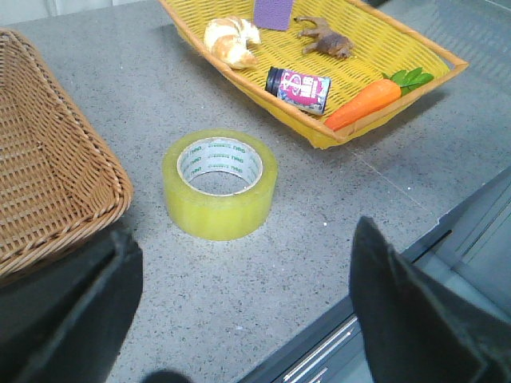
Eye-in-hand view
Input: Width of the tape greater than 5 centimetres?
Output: yes
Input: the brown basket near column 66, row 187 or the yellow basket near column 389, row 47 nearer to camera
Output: the brown basket
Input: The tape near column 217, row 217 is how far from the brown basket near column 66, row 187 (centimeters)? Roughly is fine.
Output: around 15 centimetres
